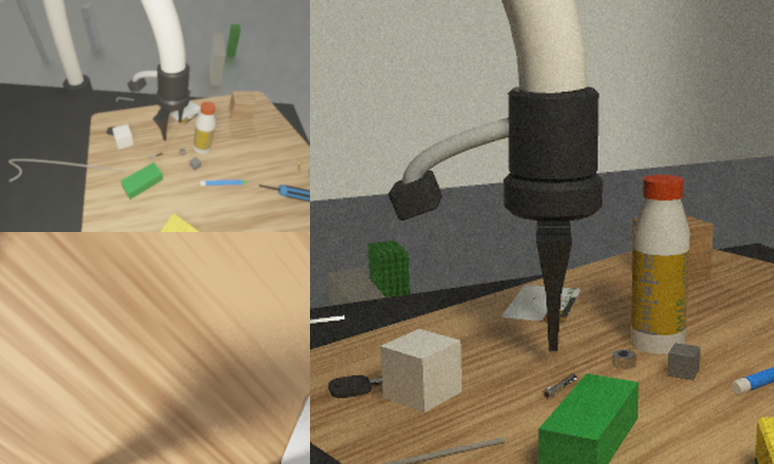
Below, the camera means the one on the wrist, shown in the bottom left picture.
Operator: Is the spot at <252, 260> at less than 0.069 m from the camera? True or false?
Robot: False
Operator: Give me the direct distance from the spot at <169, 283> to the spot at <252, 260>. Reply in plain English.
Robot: Measured point to point, the spot at <169, 283> and the spot at <252, 260> are 0.03 m apart.
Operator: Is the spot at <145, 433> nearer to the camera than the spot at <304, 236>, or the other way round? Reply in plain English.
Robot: Between the spot at <145, 433> and the spot at <304, 236>, the nearer to the camera turns out to be the spot at <304, 236>.
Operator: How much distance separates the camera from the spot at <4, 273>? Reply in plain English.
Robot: The z-distance from the camera to the spot at <4, 273> is 0.10 m.
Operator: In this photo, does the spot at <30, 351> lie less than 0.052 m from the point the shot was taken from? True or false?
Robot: False
